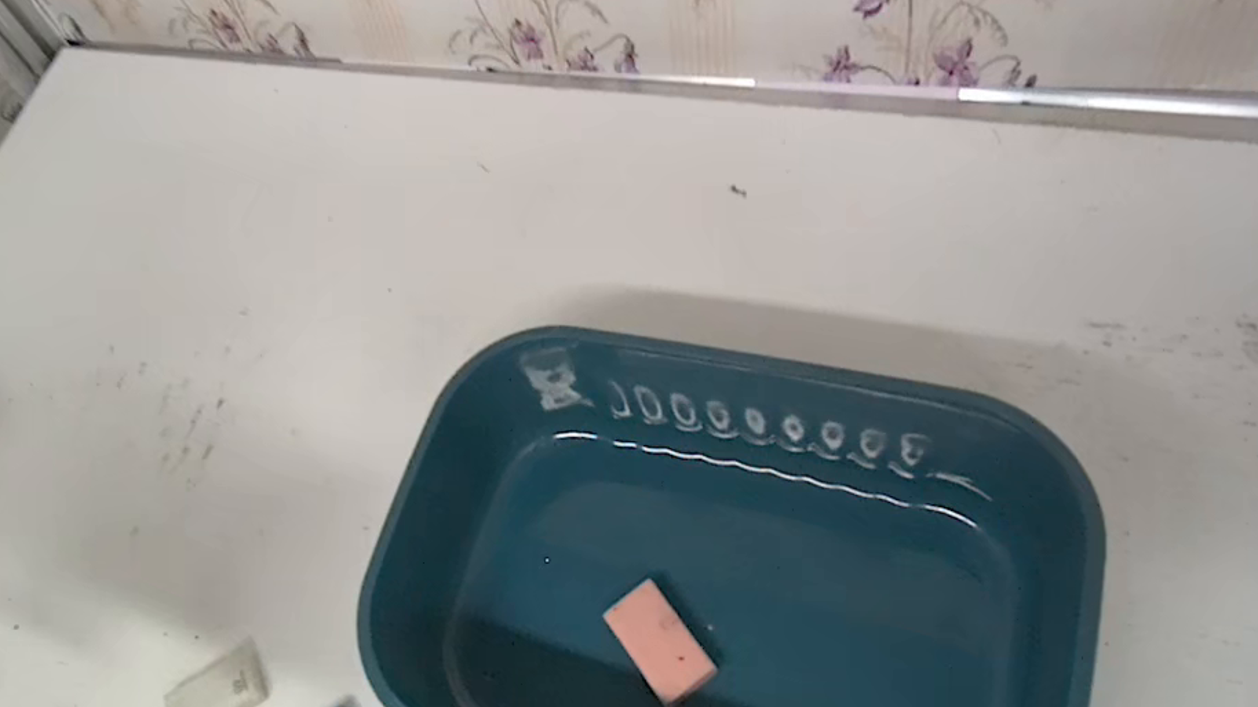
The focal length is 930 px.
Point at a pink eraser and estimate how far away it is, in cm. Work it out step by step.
Position in the image: (645, 622)
Edges: (626, 597), (693, 691)
Size in pixels = √((693 - 626)² + (691 - 597)²) = 115 px
Real size ≈ 4.4 cm
Depth = focal length · real size / size in pixels = 930 · 4.4 / 115 = 35.6 cm
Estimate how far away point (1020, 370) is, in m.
0.393
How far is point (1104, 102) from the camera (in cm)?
45.0
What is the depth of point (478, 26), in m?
0.563
